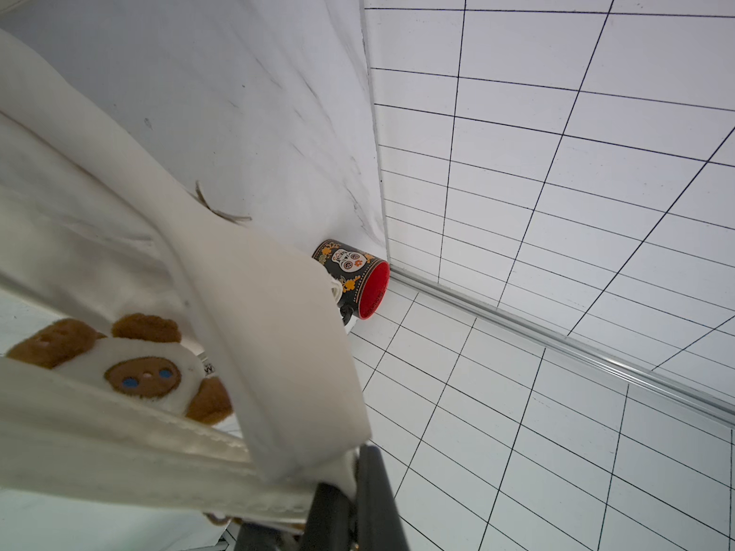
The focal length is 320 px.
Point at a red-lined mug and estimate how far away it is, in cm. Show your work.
Location: (360, 271)
Edges: (342, 243), (374, 312)
Apparent size = √((374 - 342)² + (312 - 243)²) = 76 px
Actual size ≈ 12.7 cm
Distance from the camera = focal length · actual size / apparent size = 320 · 12.7 / 76 = 53.5 cm
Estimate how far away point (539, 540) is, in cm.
57.4
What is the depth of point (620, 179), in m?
0.417
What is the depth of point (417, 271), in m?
0.840
